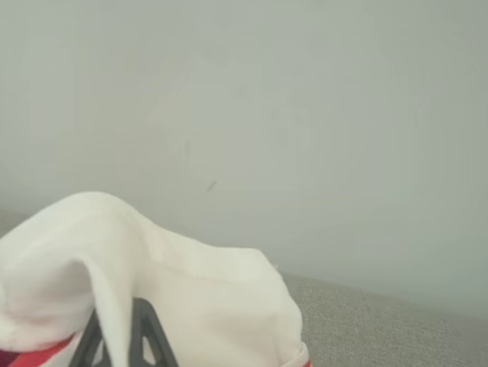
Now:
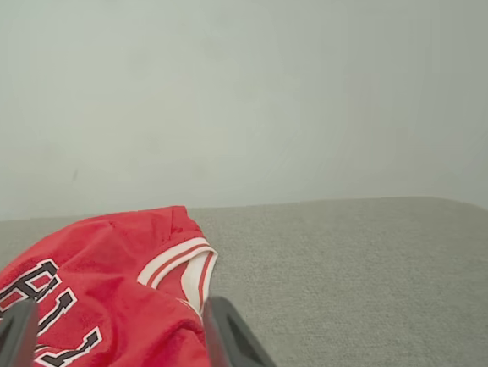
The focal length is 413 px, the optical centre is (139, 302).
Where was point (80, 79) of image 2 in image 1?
[279, 58]
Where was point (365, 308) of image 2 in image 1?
out of view
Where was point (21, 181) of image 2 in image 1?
[149, 174]
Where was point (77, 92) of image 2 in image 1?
[267, 76]
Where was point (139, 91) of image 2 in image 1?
[358, 97]
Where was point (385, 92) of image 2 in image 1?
out of view
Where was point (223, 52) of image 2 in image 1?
out of view
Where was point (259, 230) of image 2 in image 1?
out of view
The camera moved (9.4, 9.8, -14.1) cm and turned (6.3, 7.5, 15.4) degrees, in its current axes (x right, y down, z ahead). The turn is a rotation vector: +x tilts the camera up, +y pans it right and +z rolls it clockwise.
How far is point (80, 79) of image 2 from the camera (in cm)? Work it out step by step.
Match in image 1: (279, 58)
Lens distortion: small
With the camera's turn undone = (279, 58) rotated by (-6.3, -7.5, -15.4) degrees = (158, 102)
Disparity in x = 158 − 80 = 78 px
Pixels from centre = 158 − 139 = 19 px
Depth = (focal length × move right − pixels from centre × move ahead) / disparity = (413 × 9.4 − 19 × (-14.1)) / 78 = (3882.2 − (-267.9)) / 78 = 4150.1 / 78 = 53.2 cm
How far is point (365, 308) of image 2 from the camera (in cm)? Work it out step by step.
Match in image 1: out of view, so can't triangulate
Depth ≈ 28.0 cm
